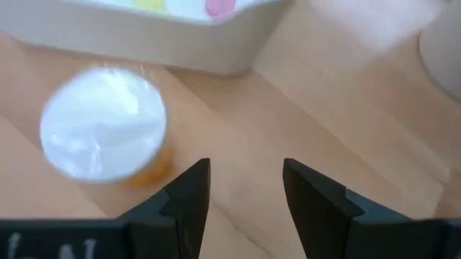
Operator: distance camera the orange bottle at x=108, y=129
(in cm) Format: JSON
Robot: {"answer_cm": 8.5}
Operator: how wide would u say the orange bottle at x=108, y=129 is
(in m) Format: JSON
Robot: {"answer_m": 0.046}
